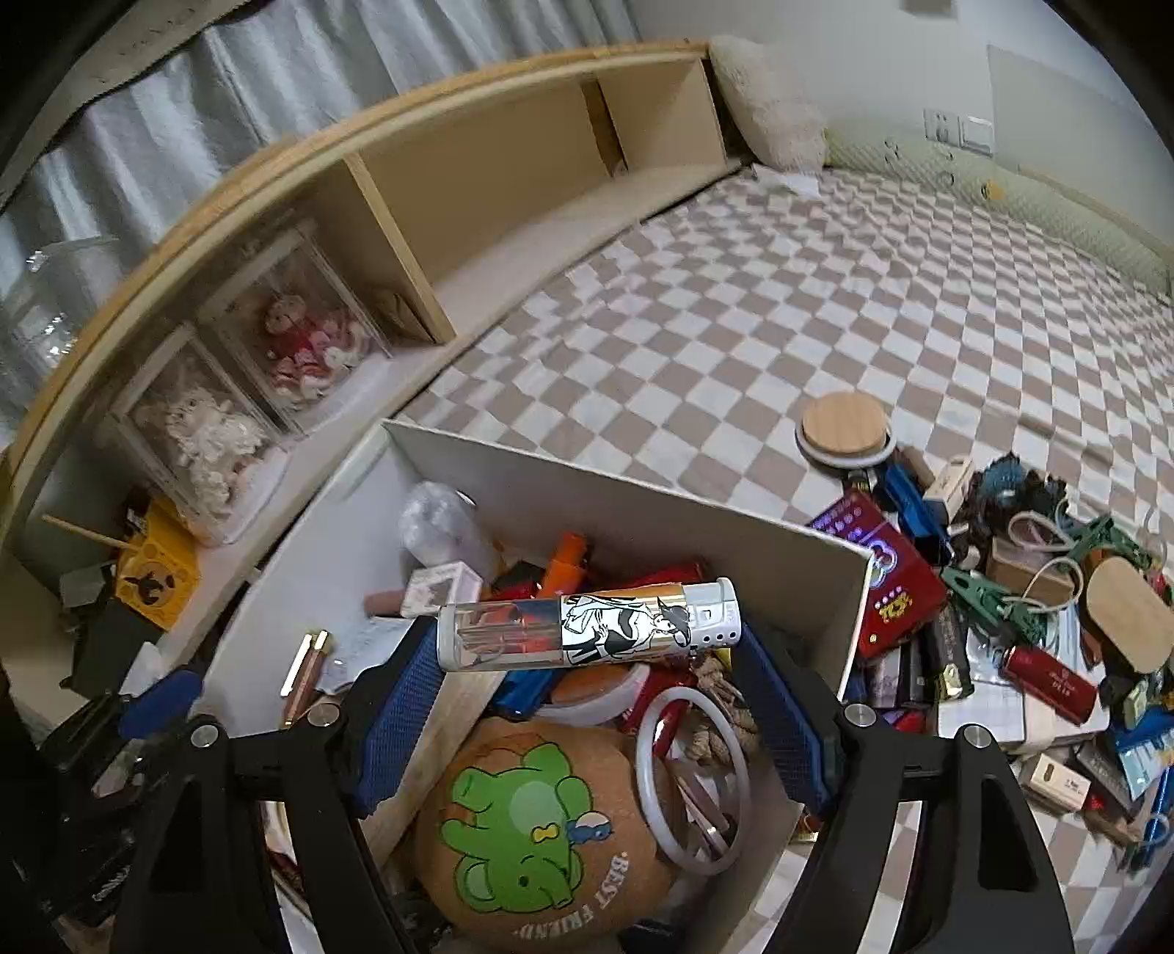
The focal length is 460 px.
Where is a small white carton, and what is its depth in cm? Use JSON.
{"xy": [439, 591], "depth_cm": 23.2}
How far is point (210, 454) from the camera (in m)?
0.35
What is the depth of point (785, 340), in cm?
38.9
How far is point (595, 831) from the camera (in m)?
0.13
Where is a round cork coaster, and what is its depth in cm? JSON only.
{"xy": [529, 821], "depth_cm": 13.4}
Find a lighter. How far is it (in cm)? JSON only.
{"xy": [587, 632], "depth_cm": 10.6}
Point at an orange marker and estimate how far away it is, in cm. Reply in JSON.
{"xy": [565, 557], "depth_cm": 22.6}
